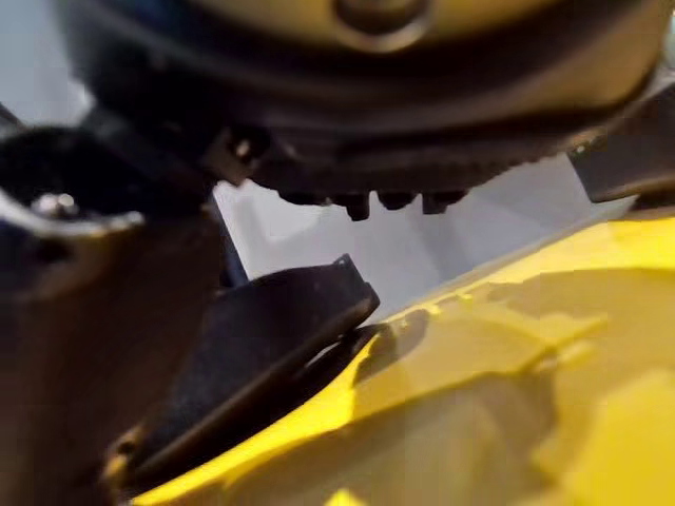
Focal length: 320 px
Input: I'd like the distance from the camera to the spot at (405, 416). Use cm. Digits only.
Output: 9.9
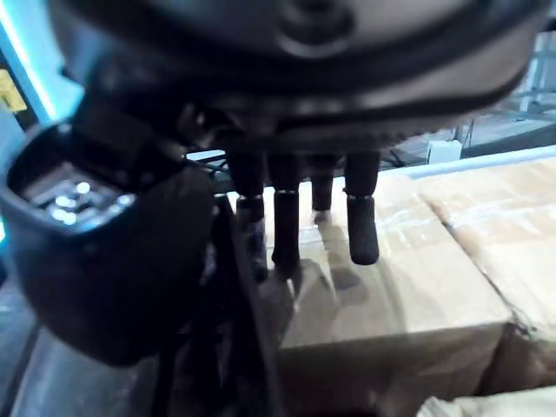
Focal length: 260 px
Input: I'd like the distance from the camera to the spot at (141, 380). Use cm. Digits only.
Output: 9.5
